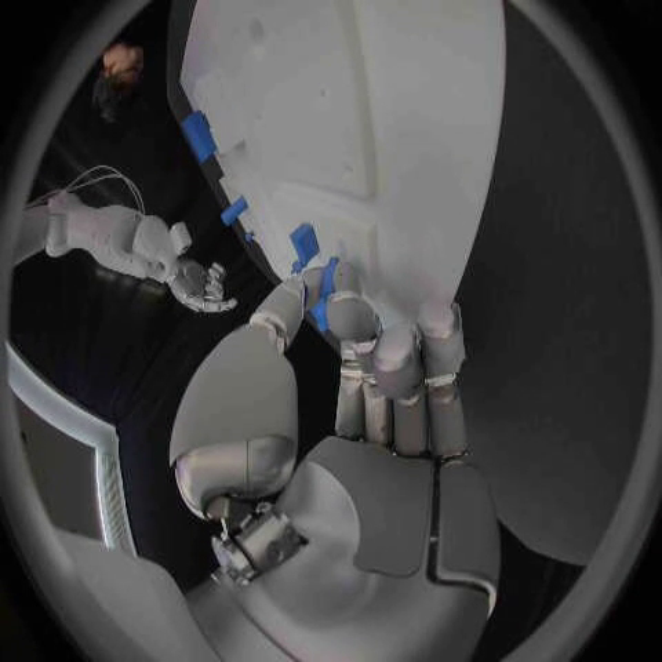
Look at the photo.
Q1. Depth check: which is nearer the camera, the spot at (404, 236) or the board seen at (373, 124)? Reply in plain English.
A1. The nearer one is the board seen at (373, 124).

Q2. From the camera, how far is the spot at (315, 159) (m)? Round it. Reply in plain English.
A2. The camera is 0.09 meters from the spot at (315, 159).

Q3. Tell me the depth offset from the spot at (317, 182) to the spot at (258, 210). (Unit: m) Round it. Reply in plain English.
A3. It's 0.11 meters deeper.

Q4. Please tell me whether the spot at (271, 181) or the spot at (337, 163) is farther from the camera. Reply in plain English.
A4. the spot at (271, 181)

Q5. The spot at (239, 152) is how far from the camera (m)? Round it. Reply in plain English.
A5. 0.16 meters from the camera.

